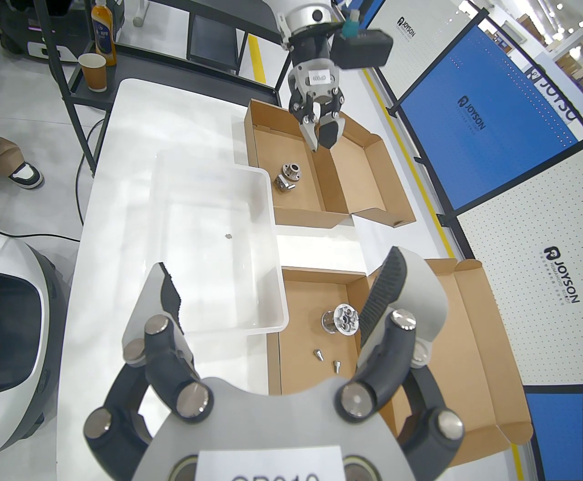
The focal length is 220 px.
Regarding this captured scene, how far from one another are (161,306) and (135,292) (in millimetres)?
314

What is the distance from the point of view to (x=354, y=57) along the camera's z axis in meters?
0.24

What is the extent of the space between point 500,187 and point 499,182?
38mm

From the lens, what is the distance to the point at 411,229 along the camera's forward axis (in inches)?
63.23

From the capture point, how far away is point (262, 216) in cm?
41.4

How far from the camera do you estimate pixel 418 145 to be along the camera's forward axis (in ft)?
6.07

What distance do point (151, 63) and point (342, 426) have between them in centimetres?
99.5

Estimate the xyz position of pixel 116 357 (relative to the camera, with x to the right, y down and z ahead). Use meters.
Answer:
(-0.245, 0.155, 0.295)

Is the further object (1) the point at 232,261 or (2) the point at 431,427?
(1) the point at 232,261

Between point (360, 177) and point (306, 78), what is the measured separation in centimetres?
35.5

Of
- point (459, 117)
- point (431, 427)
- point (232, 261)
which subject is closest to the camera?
point (431, 427)

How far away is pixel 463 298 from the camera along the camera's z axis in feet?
1.43

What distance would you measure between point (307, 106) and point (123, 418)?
392mm

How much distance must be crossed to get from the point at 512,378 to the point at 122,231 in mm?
720

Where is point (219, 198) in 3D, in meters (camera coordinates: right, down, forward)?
(-0.149, -0.094, 0.449)

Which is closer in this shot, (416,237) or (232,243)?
(232,243)

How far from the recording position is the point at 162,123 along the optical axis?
0.45 m

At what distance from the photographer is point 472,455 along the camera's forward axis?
0.32m

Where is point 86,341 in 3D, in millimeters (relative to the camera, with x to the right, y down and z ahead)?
(-283, 131, 287)

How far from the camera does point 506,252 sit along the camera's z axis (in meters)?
1.38

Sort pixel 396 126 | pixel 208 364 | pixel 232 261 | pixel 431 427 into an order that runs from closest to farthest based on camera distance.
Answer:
1. pixel 431 427
2. pixel 208 364
3. pixel 232 261
4. pixel 396 126

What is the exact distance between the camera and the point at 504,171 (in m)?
1.38

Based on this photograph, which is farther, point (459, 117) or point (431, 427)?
point (459, 117)
